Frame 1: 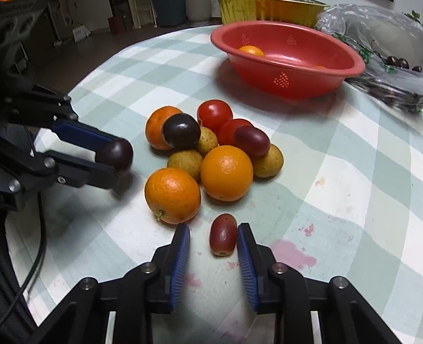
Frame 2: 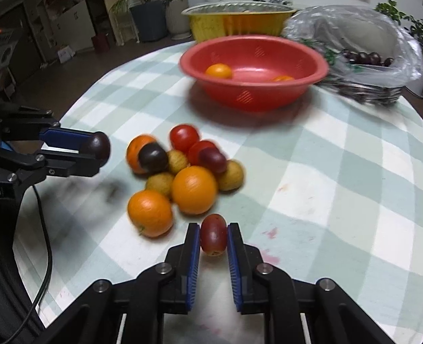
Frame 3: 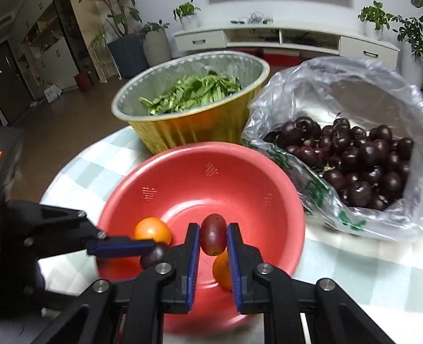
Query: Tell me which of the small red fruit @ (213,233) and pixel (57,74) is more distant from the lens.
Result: Pixel (57,74).
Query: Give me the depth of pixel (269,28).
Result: Depth: 1305 mm.
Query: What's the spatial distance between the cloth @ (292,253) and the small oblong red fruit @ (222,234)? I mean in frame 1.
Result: Roughly 49 mm.
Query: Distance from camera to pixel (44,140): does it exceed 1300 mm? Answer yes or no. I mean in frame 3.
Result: Yes
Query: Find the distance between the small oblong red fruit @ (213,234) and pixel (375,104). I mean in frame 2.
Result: Around 331 mm, point to point.
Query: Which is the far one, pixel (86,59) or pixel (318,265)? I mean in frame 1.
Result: Probably pixel (86,59).
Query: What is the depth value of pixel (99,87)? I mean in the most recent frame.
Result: That's 2310 mm.
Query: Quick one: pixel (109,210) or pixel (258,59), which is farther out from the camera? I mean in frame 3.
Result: Probably pixel (258,59).
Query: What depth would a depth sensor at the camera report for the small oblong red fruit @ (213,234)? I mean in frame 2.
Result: Its depth is about 111 mm.
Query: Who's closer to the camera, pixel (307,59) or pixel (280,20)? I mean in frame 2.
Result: Looks like pixel (307,59).
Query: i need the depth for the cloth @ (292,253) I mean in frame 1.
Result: 120 mm.
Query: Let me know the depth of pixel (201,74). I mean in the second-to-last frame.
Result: That's 204 mm.
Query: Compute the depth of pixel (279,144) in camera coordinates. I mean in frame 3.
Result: 260 mm from the camera.
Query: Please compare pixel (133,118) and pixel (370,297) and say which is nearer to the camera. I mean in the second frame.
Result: Pixel (370,297) is the nearer one.
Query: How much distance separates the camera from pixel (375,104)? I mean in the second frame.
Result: Pixel (375,104) sits about 245 mm away.
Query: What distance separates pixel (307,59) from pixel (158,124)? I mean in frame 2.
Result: approx 228 mm
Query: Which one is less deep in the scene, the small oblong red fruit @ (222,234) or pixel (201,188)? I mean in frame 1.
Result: The small oblong red fruit @ (222,234) is the nearer one.
